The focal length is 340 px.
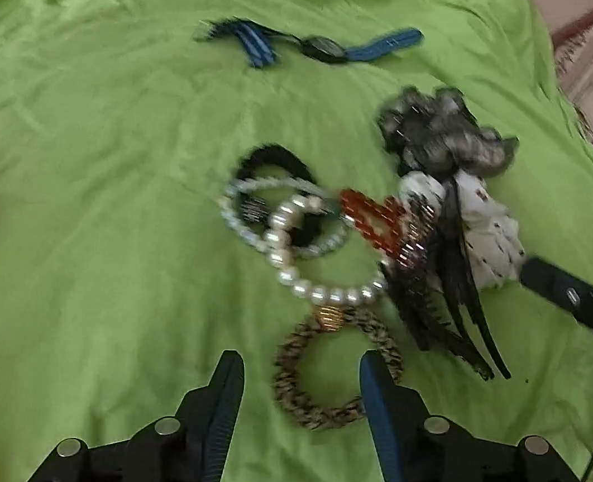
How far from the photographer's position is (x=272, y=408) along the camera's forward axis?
126mm

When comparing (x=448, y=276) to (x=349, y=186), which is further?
(x=349, y=186)

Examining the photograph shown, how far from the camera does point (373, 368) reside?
0.102m

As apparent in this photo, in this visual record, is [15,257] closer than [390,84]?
Yes

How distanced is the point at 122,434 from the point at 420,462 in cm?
10.3

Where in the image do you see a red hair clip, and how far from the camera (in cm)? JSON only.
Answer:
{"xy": [370, 225], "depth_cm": 19.0}

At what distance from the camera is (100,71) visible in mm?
191

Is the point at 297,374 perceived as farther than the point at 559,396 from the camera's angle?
No

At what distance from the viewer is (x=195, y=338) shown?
130mm

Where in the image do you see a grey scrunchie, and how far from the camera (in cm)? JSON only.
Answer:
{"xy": [445, 133], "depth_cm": 18.9}

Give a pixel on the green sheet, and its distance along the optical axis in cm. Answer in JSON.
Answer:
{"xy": [82, 177], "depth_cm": 15.0}

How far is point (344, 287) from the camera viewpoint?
16.7 cm

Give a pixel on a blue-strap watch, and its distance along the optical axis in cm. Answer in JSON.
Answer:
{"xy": [323, 46], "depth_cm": 29.3}

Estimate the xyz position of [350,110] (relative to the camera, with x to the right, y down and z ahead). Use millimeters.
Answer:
(41, -102, 251)

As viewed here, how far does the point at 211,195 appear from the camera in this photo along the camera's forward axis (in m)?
0.167

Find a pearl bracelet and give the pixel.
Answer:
(328, 292)

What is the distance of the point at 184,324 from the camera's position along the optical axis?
131 mm

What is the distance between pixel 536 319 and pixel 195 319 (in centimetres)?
22.3

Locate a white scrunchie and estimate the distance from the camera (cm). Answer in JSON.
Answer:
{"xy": [490, 233], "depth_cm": 18.9}

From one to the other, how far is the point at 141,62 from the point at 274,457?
0.837 feet

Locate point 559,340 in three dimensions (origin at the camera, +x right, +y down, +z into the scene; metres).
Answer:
(0.191, 0.068, 0.188)

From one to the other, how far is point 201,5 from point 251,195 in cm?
23.6

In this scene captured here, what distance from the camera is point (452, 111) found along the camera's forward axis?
0.210m
